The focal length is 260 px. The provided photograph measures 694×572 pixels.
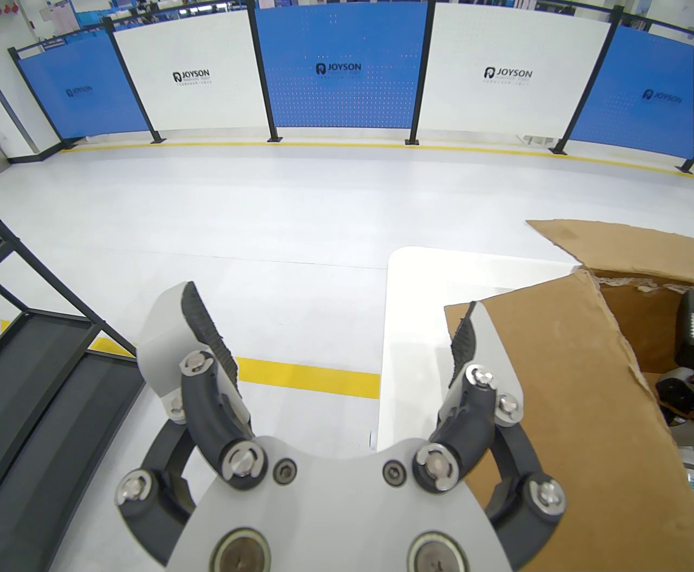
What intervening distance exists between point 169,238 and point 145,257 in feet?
0.668

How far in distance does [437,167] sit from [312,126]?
136.3 cm

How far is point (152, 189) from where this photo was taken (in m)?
2.111

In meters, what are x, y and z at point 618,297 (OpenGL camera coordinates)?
(0.260, -0.004, -0.221)

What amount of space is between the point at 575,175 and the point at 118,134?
4.944 metres

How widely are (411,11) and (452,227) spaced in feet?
6.029

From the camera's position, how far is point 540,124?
235.8 cm

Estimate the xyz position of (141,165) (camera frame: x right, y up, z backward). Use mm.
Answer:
(-1913, 1246, -2442)

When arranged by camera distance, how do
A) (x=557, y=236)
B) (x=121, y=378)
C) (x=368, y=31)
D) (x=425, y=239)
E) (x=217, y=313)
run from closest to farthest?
1. (x=557, y=236)
2. (x=121, y=378)
3. (x=217, y=313)
4. (x=425, y=239)
5. (x=368, y=31)

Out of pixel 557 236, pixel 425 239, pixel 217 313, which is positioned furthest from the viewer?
pixel 425 239

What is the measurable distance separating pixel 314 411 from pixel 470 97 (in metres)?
2.916

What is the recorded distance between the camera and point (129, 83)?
253.2cm

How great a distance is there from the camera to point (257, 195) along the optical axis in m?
1.995

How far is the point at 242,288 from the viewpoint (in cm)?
136.6

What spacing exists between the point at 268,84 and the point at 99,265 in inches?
86.95

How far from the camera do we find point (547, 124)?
2346 millimetres

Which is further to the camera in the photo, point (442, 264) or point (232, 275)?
point (232, 275)

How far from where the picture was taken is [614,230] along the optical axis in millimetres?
276

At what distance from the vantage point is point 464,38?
198.4cm

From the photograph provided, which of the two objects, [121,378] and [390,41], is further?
[390,41]

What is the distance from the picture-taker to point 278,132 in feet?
9.079

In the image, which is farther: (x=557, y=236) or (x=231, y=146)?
(x=231, y=146)

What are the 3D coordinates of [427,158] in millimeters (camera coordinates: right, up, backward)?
(845, 1243, -2381)
